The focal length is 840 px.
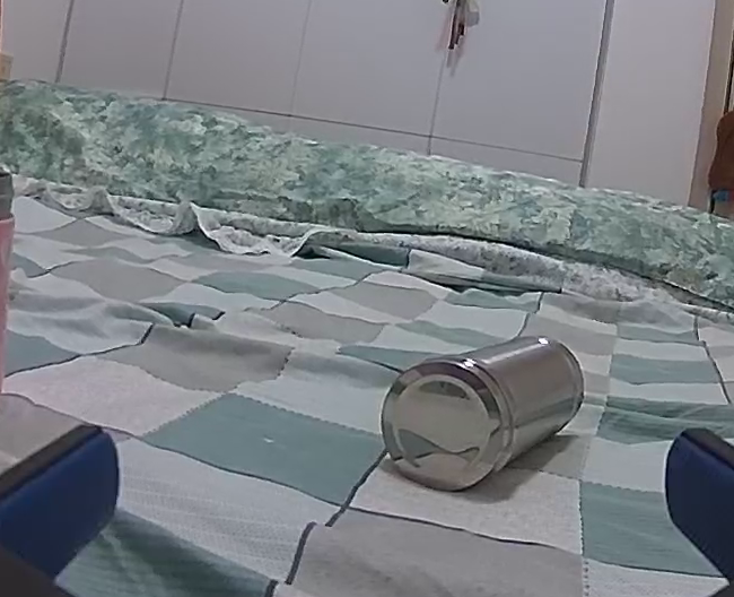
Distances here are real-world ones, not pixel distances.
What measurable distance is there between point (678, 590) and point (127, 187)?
1160 mm

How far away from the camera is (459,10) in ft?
7.619

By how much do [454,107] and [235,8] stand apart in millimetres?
772

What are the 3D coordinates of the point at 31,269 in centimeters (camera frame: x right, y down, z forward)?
(-31.1, -2.3, 73.4)

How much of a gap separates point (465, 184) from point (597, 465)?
80.8 cm

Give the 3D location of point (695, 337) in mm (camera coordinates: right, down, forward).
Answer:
(385, 50, 937)

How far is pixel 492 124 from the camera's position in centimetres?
234.2

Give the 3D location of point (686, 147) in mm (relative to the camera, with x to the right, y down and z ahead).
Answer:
(896, -415, 2216)

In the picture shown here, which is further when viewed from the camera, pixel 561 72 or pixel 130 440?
pixel 561 72

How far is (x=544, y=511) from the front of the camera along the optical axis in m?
0.370

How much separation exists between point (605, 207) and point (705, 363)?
0.439m

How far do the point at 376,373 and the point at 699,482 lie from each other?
44.0 centimetres

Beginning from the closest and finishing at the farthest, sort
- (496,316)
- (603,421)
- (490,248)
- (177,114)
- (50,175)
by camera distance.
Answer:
(603,421) → (496,316) → (490,248) → (50,175) → (177,114)

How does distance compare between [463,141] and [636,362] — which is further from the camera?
[463,141]

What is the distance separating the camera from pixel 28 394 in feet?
1.350

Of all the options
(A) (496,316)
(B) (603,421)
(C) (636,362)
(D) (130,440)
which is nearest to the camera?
(D) (130,440)

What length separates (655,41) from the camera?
7.245 feet

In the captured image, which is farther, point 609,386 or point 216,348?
point 609,386

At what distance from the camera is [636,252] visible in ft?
3.602

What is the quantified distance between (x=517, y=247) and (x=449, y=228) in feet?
0.318

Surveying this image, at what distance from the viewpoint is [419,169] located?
125.0 cm

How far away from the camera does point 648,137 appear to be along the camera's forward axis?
88.17 inches

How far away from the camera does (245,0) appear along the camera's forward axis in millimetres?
2496
